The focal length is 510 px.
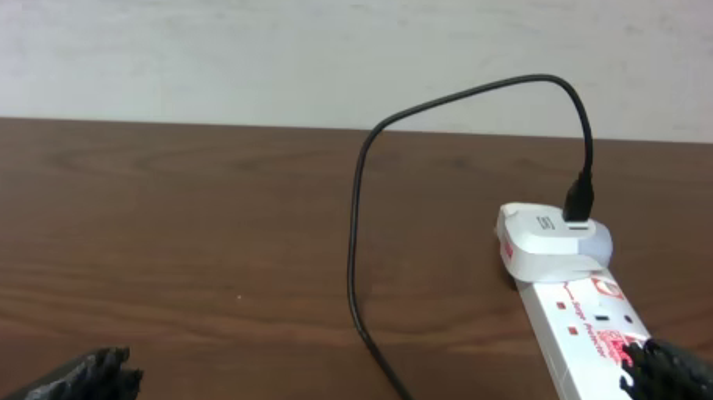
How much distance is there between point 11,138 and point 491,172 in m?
0.538

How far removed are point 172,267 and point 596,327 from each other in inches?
11.72

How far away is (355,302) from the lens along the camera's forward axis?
1.157 feet

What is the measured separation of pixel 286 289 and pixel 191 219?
0.422 feet

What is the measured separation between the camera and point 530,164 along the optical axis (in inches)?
21.39

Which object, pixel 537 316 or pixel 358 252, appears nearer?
pixel 537 316

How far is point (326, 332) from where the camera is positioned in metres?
0.328

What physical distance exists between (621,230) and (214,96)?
459 mm

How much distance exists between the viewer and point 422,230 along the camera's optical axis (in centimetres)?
43.0

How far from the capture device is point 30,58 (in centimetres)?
59.0

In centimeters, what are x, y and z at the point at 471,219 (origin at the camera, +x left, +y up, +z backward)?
(-10.2, -1.7, -44.6)

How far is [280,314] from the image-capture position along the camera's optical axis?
0.342m

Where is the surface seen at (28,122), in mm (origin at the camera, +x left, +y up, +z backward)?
(396, 94, -620)

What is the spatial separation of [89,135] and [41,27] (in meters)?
0.128

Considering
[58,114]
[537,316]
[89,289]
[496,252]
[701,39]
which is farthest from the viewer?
[58,114]

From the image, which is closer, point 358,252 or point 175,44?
point 358,252

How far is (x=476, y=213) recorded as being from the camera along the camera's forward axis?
1.496ft

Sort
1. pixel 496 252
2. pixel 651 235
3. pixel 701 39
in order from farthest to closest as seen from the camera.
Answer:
pixel 701 39 → pixel 651 235 → pixel 496 252

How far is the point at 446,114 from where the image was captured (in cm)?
61.2

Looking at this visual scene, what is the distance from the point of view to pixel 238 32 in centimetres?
57.0

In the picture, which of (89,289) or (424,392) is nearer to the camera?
(424,392)

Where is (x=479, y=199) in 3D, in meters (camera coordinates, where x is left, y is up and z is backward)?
(-0.117, 0.001, -0.479)

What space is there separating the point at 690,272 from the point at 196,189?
1.418 ft
